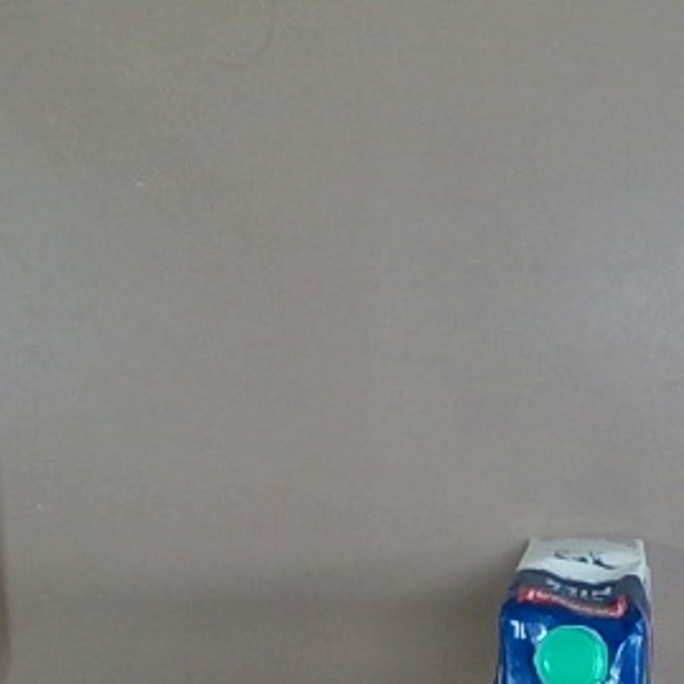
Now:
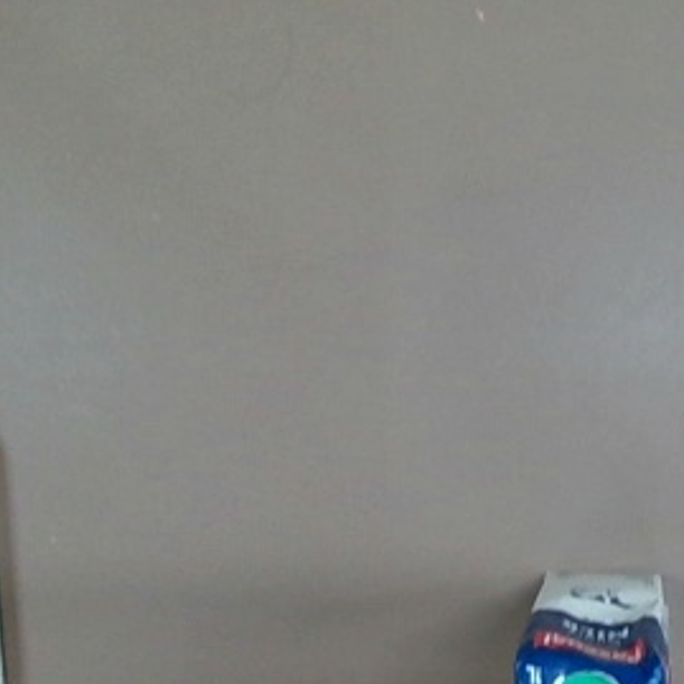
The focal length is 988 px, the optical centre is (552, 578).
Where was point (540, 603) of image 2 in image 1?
[524, 564]
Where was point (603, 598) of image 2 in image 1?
[587, 560]
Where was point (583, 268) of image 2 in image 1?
[566, 235]
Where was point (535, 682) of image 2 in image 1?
[519, 636]
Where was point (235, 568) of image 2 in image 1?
[222, 534]
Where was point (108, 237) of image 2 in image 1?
[92, 205]
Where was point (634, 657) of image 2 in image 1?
[616, 612]
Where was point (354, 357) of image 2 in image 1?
[339, 324]
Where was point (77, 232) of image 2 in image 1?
[62, 200]
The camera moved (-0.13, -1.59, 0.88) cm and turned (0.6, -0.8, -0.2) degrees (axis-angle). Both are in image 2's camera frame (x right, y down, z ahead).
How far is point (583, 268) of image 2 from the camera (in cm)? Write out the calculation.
Same point in image 1: (566, 235)
Lens distortion: small
Corrected for the turn = (566, 235) rotated by (-0.6, 0.8, 0.2) degrees = (581, 247)
Disparity in y = 247 − 268 = -21 px
Pixels from centre = 247 − 578 = -331 px
Depth = (focal length × move down − pixels from centre × move ahead) / disparity = (988 × (-1.59) − (-331) × 0.88) / (-21) = (-1570.92 − (-291.28)) / (-21) = -1279.64 / (-21) = 60.9 cm
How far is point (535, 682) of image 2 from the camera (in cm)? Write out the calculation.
Same point in image 1: (519, 636)
Lens distortion: small
Corrected for the turn = (519, 636) rotated by (-0.6, 0.8, 0.2) degrees = (533, 646)
Disparity in y = 646 − 682 = -36 px
Pixels from centre = 646 − 578 = 68 px
Depth = (focal length × move down − pixels from centre × move ahead) / disparity = (988 × (-1.59) − 68 × 0.88) / (-36) = (-1570.92 − 59.84) / (-36) = -1630.76 / (-36) = 45.3 cm
